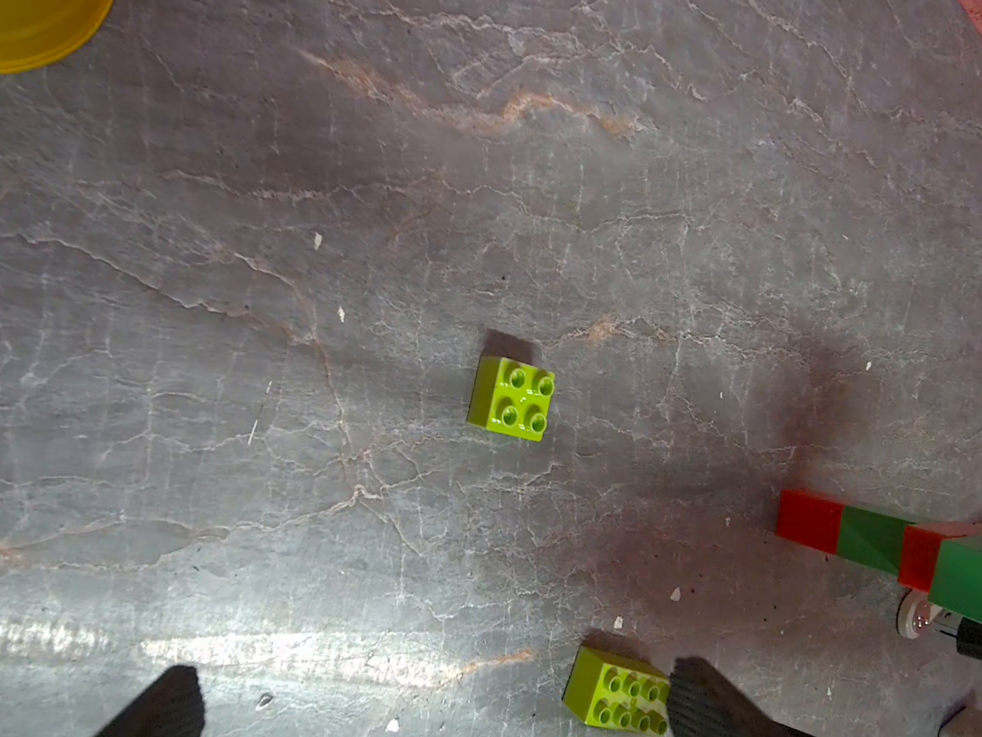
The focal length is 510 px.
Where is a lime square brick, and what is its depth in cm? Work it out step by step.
Location: (510, 389)
Edge pixels: (474, 389), (549, 405)
Apparent size = √((549 − 474)² + (405 − 389)²) = 77 px
Real size ≈ 3.6 cm
Distance from the camera = focal length × real size / apparent size = 510 × 3.6 / 77 = 23.8 cm
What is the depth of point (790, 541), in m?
0.372
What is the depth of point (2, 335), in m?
0.168
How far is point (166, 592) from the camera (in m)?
0.197
